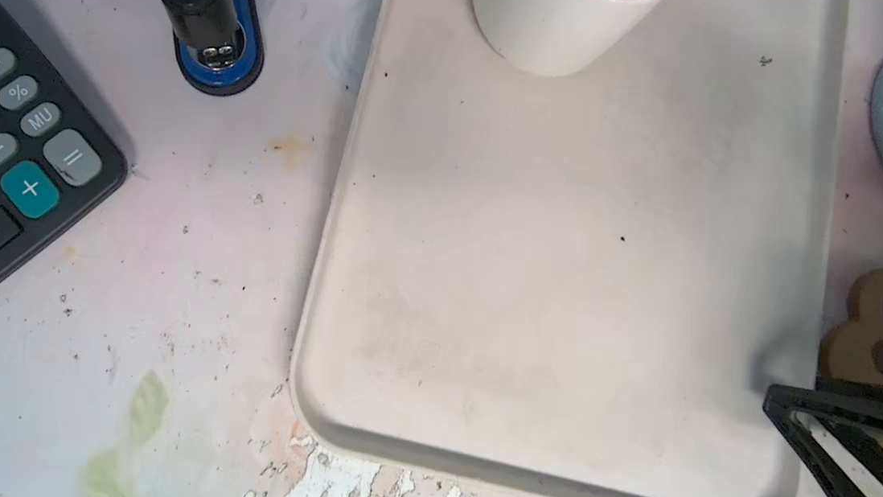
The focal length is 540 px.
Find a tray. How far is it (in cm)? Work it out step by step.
Position in the image: (563, 305)
Endpoints: (360, 93), (830, 209)
Size in the image = sqrt((830 - 360)**2 + (209 - 93)**2) = 484 px
True size ~ 28.0 cm
Depth = focal length * true size / size in the image = 540 * 28.0 / 484 = 31.2 cm
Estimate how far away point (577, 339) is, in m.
0.285
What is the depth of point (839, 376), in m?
0.302
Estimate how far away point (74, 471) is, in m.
0.245
